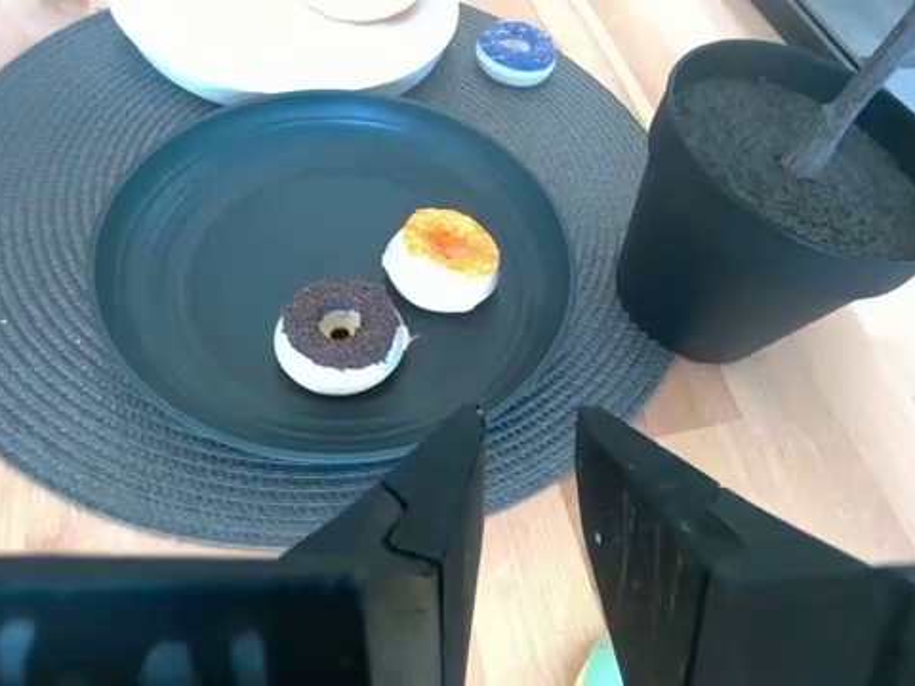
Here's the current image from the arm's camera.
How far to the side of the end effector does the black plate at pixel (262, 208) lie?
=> left: 11.0 centimeters
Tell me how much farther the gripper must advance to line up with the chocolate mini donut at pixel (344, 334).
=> 13.5 centimeters
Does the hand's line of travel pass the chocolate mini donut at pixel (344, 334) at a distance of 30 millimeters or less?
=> no
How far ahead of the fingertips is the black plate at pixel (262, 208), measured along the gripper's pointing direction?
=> 19.4 centimeters
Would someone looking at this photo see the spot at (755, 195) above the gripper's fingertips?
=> yes
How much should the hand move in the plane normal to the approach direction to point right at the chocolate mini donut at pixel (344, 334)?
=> left: 6.3 centimeters; down: 2.7 centimeters
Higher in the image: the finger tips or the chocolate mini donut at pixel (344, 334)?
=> the chocolate mini donut at pixel (344, 334)
